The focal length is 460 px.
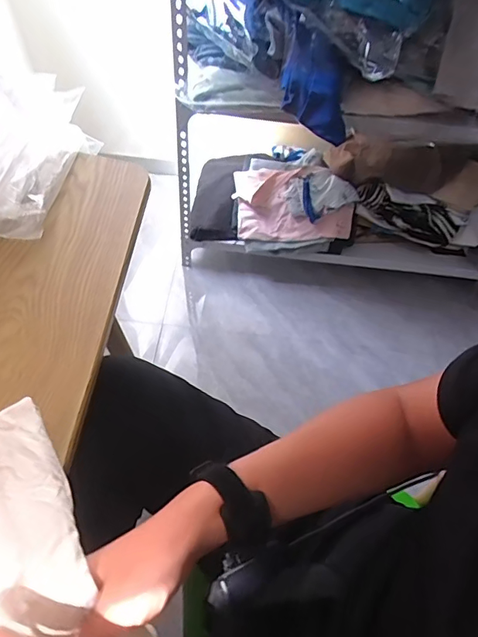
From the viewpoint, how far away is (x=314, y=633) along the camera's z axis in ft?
1.327

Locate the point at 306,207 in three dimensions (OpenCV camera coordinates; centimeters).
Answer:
(18.7, -30.9, 127.8)

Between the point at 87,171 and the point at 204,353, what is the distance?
762 mm

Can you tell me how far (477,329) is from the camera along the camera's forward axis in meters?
1.393

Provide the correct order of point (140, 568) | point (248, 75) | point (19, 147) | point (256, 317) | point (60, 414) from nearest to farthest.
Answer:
point (140, 568)
point (60, 414)
point (19, 147)
point (248, 75)
point (256, 317)

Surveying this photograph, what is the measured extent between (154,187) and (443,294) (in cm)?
99.6

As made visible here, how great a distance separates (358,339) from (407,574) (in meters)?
1.090

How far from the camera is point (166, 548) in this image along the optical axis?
303 mm

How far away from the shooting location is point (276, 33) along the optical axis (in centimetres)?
87.4

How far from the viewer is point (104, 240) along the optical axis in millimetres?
558

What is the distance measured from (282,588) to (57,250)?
1.444 ft

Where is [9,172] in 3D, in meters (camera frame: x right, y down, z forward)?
(-0.268, -0.171, 0.536)

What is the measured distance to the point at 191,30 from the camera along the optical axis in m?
0.944

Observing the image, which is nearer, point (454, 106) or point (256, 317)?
point (454, 106)

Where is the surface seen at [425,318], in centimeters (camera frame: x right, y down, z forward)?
(58.1, 0.1, 142.7)

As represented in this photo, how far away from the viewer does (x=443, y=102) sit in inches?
37.93

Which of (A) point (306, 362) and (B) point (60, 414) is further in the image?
(A) point (306, 362)

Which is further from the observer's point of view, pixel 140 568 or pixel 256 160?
pixel 256 160

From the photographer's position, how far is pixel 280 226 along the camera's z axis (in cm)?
132.9

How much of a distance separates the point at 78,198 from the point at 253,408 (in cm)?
76.0

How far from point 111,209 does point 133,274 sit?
2.961 ft

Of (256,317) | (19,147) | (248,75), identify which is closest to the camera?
(19,147)

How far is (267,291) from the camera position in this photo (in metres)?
1.455
